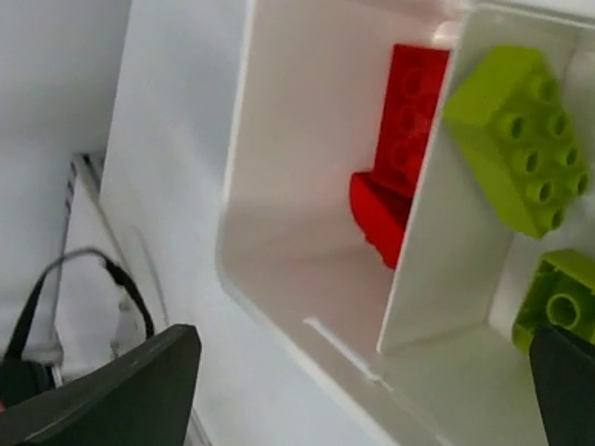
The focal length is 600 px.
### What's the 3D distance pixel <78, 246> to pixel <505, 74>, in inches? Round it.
Estimated: 27 in.

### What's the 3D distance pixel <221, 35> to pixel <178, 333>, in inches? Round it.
Estimated: 14 in.

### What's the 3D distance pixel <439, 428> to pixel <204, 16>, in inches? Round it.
Estimated: 15 in.

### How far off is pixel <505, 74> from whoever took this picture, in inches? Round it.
Around 7 in.

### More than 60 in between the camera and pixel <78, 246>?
nope

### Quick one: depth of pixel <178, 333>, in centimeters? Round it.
14 cm or so.

